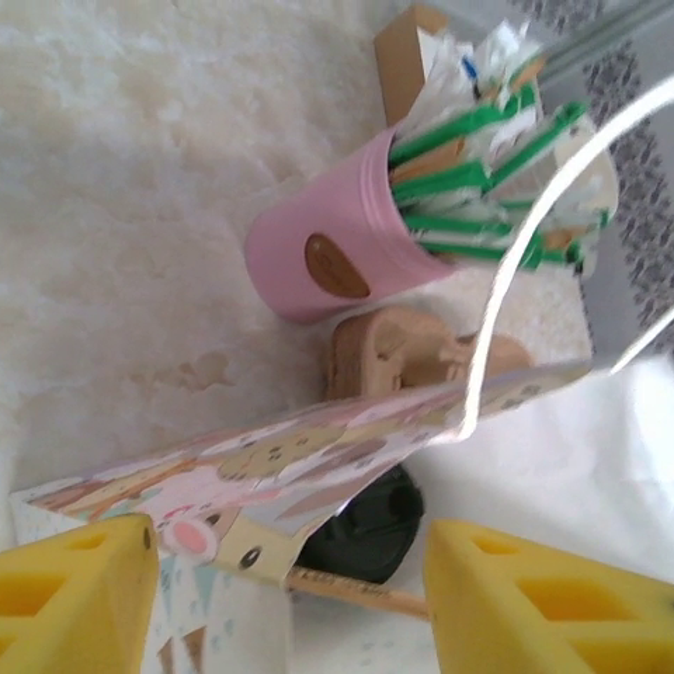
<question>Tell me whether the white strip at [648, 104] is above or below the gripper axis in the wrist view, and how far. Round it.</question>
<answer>up 0.07 meters</answer>
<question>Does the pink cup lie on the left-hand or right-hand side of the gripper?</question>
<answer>right</answer>
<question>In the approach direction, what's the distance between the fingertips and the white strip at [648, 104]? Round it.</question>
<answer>0.06 meters</answer>
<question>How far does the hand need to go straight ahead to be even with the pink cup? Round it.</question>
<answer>0.29 meters</answer>
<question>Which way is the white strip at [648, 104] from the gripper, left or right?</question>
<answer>right</answer>
